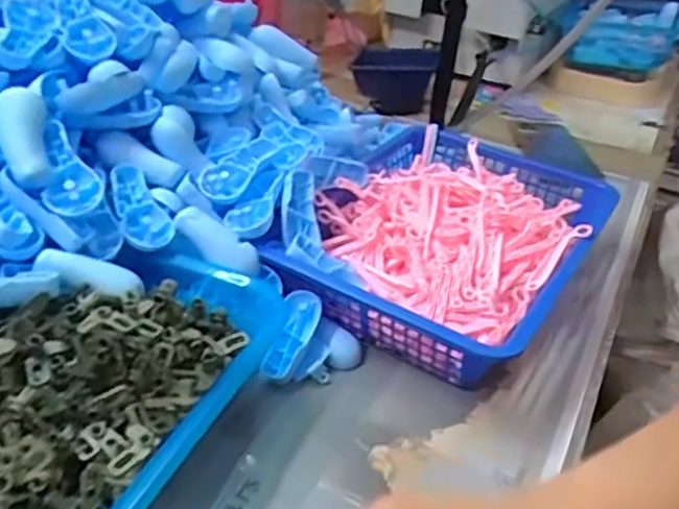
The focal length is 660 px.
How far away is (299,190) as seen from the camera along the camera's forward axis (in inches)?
19.67

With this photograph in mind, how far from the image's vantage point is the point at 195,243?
45.7 centimetres

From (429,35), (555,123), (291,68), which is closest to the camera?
(291,68)

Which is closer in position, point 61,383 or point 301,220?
point 61,383

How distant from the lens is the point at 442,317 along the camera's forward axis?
0.47 meters

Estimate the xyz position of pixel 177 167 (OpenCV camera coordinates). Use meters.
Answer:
(-0.121, -0.065, 0.491)

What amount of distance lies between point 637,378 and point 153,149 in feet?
3.45

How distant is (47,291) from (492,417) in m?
0.29

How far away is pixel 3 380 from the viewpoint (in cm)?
34.0

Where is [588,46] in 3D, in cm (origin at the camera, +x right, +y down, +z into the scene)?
(35.2, -29.4, 93.4)

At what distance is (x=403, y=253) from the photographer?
51.3cm

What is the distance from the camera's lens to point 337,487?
14.94 inches

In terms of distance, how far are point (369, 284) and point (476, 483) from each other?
0.16 m

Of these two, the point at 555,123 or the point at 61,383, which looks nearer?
the point at 61,383

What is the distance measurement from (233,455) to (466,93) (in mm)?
742

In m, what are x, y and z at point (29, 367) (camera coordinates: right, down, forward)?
(-0.167, 0.061, 0.356)

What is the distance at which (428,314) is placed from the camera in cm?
46.9

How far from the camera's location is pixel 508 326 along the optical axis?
472 mm

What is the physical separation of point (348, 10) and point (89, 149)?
64.5 centimetres

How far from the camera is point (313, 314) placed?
461mm

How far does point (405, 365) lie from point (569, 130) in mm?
529

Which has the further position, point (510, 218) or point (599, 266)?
point (599, 266)

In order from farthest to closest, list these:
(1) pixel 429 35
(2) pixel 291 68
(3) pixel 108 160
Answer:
(1) pixel 429 35, (2) pixel 291 68, (3) pixel 108 160
